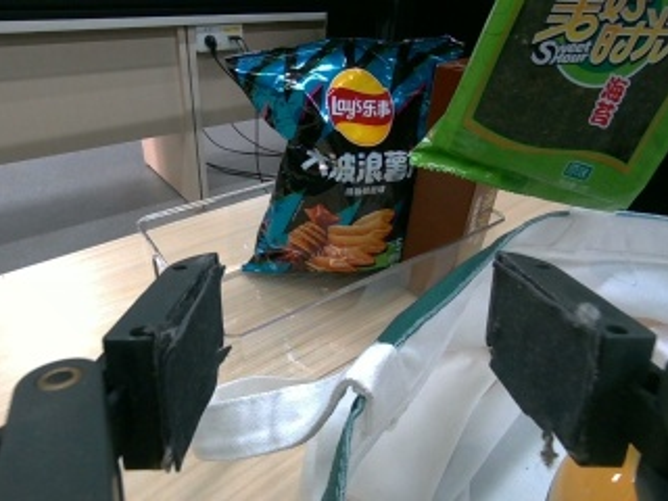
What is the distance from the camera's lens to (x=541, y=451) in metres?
0.26

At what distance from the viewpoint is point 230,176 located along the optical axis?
2.00 m

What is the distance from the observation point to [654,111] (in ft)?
0.67

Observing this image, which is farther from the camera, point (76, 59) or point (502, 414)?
point (76, 59)

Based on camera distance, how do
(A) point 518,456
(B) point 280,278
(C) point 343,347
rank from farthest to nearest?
(B) point 280,278 > (C) point 343,347 > (A) point 518,456

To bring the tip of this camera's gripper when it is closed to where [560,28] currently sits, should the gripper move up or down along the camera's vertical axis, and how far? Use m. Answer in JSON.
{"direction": "up", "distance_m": 0.099}

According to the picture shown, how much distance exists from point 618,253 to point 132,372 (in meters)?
0.29

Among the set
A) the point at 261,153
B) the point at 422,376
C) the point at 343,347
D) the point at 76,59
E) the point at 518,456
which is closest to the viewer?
the point at 422,376

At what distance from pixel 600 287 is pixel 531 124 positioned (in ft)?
0.44

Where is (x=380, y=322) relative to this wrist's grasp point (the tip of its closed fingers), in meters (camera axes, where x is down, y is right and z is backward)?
(0.051, 0.032, -0.260)

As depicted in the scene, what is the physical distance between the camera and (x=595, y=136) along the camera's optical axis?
206mm

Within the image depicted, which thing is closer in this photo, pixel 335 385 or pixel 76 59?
pixel 335 385

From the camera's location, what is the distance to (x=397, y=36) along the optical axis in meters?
1.33

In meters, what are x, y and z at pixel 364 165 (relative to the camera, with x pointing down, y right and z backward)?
(-0.062, 0.022, -0.334)

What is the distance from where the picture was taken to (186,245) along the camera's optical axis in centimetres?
44.5

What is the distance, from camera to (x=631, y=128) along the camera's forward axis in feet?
0.68

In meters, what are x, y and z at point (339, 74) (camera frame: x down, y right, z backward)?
(-0.126, 0.004, -0.325)

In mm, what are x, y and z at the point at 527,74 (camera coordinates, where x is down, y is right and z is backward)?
(-75, 82, -194)

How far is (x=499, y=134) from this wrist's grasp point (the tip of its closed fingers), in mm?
126

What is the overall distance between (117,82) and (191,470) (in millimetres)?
1402

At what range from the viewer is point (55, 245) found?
147.7cm

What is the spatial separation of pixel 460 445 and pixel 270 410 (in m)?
0.14

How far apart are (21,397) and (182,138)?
172.9cm

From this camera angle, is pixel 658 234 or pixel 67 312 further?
pixel 67 312

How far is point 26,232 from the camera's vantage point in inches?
59.94

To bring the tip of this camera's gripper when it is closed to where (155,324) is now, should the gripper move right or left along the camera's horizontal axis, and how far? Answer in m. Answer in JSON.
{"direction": "left", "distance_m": 0.035}

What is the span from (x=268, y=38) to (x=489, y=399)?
1.60 m
